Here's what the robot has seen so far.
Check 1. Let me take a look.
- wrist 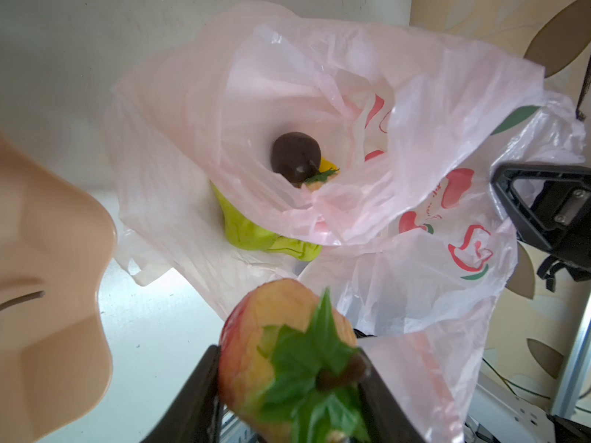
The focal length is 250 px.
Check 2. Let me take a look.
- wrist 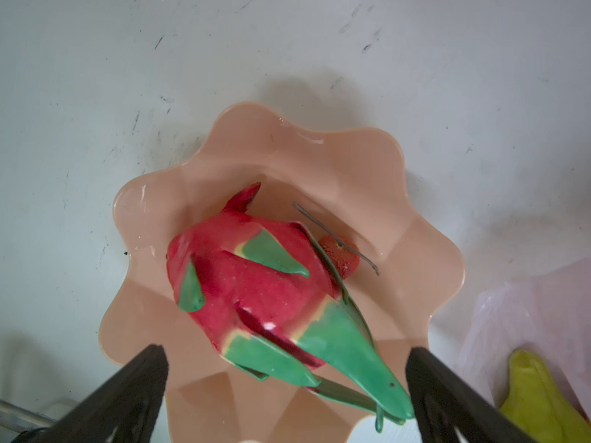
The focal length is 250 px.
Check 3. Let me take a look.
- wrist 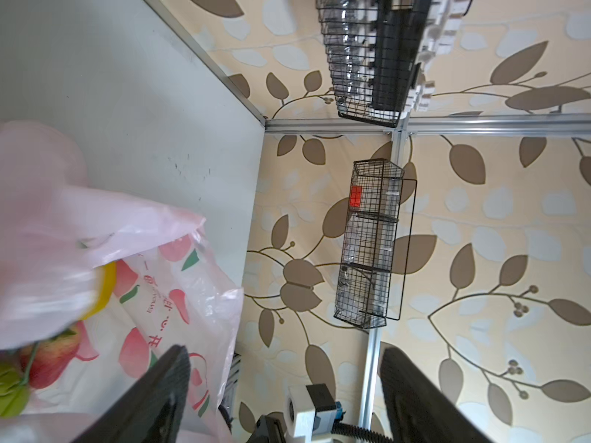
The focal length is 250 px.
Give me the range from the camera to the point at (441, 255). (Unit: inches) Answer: 25.8 inches
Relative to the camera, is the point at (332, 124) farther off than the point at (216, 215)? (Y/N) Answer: Y
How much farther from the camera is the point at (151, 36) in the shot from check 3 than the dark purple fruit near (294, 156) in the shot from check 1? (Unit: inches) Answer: 4.2 inches
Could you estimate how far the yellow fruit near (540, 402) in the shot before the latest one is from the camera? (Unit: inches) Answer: 8.8 inches
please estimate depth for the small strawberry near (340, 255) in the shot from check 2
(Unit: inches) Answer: 7.6 inches
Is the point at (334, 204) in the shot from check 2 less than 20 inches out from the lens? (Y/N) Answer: Y
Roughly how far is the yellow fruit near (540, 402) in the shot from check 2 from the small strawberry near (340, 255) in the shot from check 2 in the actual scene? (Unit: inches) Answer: 8.6 inches
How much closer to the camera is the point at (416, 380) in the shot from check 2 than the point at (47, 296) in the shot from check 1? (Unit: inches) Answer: 2.2 inches
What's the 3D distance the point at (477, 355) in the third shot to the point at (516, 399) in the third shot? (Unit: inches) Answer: 4.2 inches
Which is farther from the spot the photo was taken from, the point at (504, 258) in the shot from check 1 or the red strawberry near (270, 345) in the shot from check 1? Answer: the point at (504, 258) in the shot from check 1
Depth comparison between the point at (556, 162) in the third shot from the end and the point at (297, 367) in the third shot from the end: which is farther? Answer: the point at (556, 162) in the third shot from the end
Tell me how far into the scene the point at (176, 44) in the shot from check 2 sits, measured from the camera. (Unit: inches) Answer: 8.4 inches
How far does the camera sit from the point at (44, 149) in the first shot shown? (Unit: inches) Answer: 6.1 inches
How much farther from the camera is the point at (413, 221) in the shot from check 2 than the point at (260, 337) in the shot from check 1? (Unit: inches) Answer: 4.4 inches
